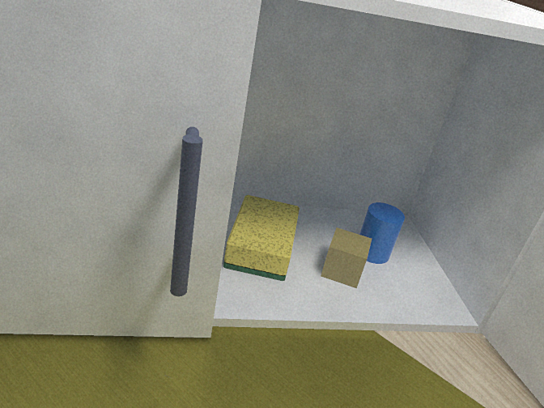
The range from the camera to the point at (329, 384) is 363 mm.
Ranking the point at (534, 24) and the cube at (346, 257) by depth, the farther comes out as the cube at (346, 257).
The cylinder at (381, 231) lies at roughly 470 mm from the camera.
